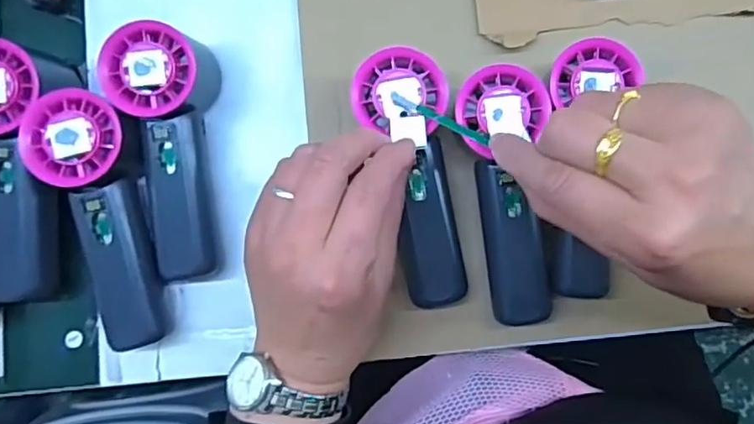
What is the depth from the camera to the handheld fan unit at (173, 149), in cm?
35.7
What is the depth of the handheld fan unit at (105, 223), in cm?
35.0
